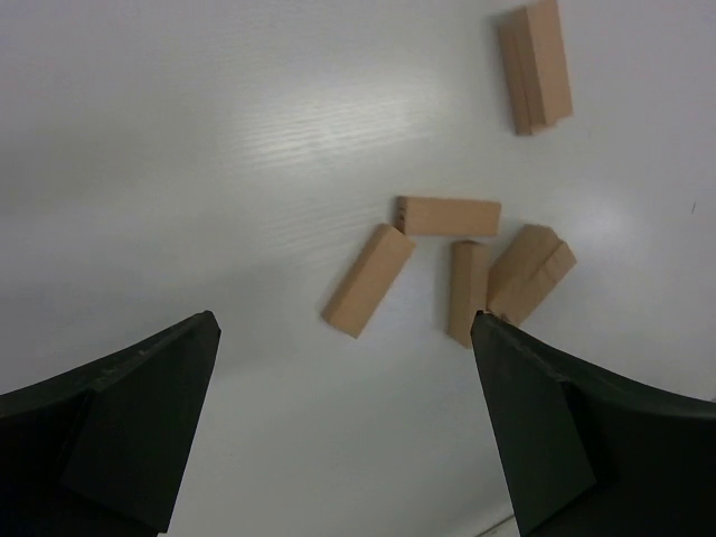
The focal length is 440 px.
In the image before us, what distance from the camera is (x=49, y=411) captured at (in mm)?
71

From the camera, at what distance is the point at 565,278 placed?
1.216ft

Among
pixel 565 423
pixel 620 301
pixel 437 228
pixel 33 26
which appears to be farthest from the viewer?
pixel 620 301

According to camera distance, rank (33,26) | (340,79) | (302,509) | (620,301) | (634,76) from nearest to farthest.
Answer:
(33,26) < (340,79) < (302,509) < (634,76) < (620,301)

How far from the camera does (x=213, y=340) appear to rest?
14.6 centimetres

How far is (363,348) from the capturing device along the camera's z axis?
31.0 cm

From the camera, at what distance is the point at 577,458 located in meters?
0.077

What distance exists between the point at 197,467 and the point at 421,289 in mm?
192

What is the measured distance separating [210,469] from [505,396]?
24.1cm

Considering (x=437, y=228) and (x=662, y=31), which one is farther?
(x=662, y=31)

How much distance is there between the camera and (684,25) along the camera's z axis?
0.358m

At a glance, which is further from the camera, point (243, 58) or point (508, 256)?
point (508, 256)

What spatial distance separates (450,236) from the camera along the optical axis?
31.6cm

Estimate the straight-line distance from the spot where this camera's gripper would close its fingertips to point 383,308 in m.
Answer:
0.161

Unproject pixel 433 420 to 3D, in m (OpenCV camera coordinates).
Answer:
(0.057, 0.121, 0.350)

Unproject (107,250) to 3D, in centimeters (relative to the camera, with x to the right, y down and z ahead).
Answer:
(-13.8, -1.0, 23.6)

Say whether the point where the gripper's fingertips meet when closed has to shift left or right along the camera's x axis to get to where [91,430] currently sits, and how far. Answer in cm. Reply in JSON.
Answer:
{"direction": "left", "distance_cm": 4.4}

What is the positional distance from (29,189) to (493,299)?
28.7cm

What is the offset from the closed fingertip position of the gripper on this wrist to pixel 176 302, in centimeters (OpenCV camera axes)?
(-10.2, 0.1, 10.6)

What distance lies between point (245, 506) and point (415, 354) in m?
0.160

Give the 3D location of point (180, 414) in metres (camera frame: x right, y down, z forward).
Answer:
(-0.050, 0.040, 0.119)

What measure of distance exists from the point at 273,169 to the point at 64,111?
0.350 ft

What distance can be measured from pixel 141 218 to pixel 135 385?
16.8cm

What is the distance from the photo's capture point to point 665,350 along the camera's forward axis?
44.9 cm

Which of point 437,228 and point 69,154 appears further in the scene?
point 437,228

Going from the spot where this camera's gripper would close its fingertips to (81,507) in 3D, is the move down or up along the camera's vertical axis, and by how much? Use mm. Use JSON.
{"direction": "down", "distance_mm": 24}

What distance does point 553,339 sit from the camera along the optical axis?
381 millimetres
